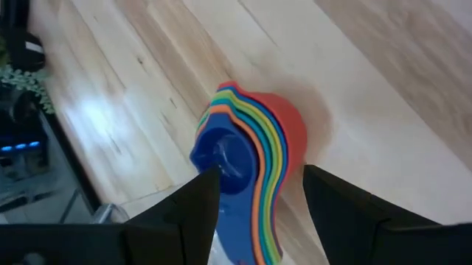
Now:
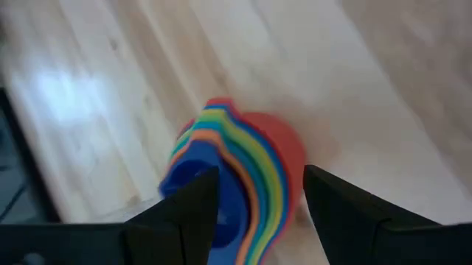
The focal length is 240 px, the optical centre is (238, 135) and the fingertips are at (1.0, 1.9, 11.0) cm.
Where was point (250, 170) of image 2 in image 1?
[255, 129]
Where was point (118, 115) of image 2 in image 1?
[149, 119]
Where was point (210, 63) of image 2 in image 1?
[218, 60]
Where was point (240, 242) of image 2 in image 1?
[253, 188]
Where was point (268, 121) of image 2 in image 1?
[269, 97]
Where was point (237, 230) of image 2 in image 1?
[249, 179]
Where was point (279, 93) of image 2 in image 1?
[276, 74]
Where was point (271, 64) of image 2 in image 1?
[267, 52]
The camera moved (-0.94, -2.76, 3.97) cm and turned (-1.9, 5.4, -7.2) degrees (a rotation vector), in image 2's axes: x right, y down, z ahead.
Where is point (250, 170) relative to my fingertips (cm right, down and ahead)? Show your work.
Same point in image 1: (255, 129)
Lens distortion: small
Without the rotation = (255, 129) rotated by (1.9, -5.4, 7.2) degrees = (234, 122)
Disparity in y = 122 - 170 = -48 px
Pixels from centre = 122 - 135 = -13 px
Depth = (focal length * move down - pixels from centre * move ahead) / disparity = (240 * (-2.76) - (-13) * 3.97) / (-48) = (-662.4 - (-51.61)) / (-48) = -610.79 / (-48) = 12.7 cm
Right of the camera = (x - centre x) * depth / focal length = (250 - 238) * 12.7 / 240 = 0.6 cm
Down from the camera = (y - centre y) * depth / focal length = (170 - 135) * 12.7 / 240 = 1.9 cm
From the fingertips = (right, down, depth) - fingertips = (0.6, 1.9, 12.7) - (1.0, 1.9, 11.0) = (-0.4, 0.0, 1.7) cm
Would the fingertips close on that exact spot? no
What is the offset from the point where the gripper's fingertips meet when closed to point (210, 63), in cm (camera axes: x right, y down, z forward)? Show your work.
Same point in image 1: (218, 60)
Lens distortion: small
Without the rotation = (218, 60) rotated by (1.9, -5.4, 7.2) degrees = (205, 47)
Disparity in y = 47 - 63 = -16 px
Pixels from centre = 47 - 135 = -88 px
Depth = (focal length * move down - pixels from centre * move ahead) / disparity = (240 * (-2.76) - (-88) * 3.97) / (-16) = (-662.4 - (-349.36)) / (-16) = -313.04 / (-16) = 19.6 cm
Right of the camera = (x - centre x) * depth / focal length = (210 - 238) * 19.6 / 240 = -2.3 cm
Down from the camera = (y - centre y) * depth / focal length = (63 - 135) * 19.6 / 240 = -5.9 cm
From the fingertips = (right, down, depth) - fingertips = (-2.3, -5.9, 19.6) - (1.0, 1.9, 11.0) = (-3.3, -7.8, 8.6) cm
Would the fingertips close on that exact spot? no
